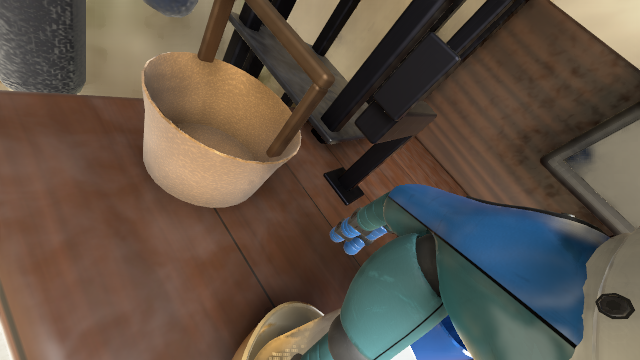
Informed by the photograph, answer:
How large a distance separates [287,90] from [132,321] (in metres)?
0.42

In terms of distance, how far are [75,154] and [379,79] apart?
39.5 centimetres

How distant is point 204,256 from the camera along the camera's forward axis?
0.21 meters

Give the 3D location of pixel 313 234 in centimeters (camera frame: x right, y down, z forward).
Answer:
(-0.9, 7.4, 31.1)

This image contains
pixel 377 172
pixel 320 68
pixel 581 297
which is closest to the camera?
pixel 581 297

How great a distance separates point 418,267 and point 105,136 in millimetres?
295

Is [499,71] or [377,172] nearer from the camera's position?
[377,172]

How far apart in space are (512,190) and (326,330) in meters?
1.00

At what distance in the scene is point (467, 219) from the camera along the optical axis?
0.07 m

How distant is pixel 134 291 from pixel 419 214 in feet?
0.68

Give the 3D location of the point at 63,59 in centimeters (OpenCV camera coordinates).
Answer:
(-35.4, -16.6, 31.8)

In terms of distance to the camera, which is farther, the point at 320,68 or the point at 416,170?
the point at 416,170

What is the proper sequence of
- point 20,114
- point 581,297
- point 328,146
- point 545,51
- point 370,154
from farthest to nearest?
point 545,51 > point 328,146 > point 370,154 > point 20,114 > point 581,297

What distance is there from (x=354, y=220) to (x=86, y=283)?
7.51 inches

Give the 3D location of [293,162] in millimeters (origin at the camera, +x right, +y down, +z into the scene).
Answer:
(-44, -29, 381)

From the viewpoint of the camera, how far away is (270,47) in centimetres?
53.4

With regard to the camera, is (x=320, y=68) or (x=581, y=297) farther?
(x=320, y=68)

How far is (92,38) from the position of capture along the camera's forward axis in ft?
2.08

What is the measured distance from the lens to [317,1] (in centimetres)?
98.0

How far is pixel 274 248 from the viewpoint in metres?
0.26

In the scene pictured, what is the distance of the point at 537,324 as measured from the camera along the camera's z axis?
0.04 m

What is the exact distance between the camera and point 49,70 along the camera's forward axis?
1.035 ft

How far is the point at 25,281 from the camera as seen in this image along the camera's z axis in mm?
145
